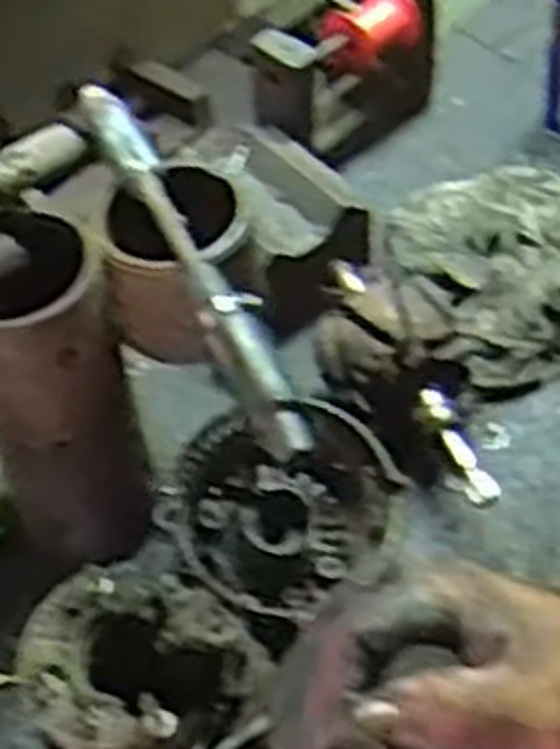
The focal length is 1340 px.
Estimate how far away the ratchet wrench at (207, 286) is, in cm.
71.0
